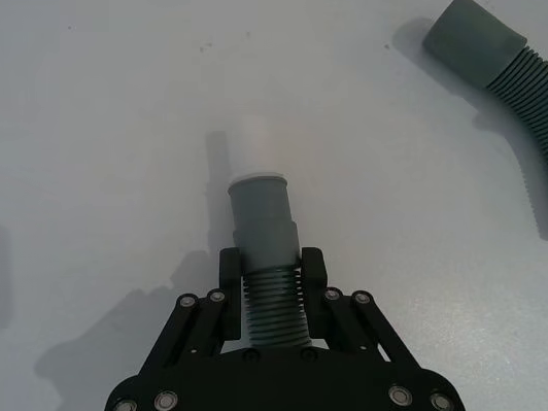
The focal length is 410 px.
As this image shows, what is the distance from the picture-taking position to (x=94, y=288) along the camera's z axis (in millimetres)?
180

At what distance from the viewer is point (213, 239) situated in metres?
0.19

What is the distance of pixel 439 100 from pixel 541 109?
0.04 metres

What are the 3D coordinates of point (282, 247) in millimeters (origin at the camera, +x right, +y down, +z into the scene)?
(3, 17, 168)

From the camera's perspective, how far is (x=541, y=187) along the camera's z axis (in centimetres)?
20.7

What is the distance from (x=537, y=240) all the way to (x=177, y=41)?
0.667ft

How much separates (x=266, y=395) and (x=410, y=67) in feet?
0.60

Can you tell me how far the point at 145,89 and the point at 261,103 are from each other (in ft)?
0.19

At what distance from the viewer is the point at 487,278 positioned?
19.3 centimetres

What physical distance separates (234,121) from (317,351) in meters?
0.12

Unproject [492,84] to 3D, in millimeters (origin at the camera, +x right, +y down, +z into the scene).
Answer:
(109, -60, 206)

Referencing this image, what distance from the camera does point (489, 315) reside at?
188mm

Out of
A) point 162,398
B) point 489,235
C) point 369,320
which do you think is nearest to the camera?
point 162,398

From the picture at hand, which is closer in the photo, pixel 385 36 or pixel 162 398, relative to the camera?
pixel 162 398

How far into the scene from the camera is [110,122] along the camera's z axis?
195 mm

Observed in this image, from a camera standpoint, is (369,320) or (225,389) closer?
(225,389)

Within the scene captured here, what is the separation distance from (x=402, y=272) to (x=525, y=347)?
64 millimetres

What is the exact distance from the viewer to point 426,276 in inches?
7.54

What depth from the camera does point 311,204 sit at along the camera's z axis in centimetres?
19.5

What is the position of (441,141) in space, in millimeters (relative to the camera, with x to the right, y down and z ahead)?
(84, -32, 208)

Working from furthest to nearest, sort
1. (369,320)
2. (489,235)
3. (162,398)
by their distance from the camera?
(489,235) → (369,320) → (162,398)

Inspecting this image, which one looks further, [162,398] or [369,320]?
[369,320]

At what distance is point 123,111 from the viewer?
0.644 feet
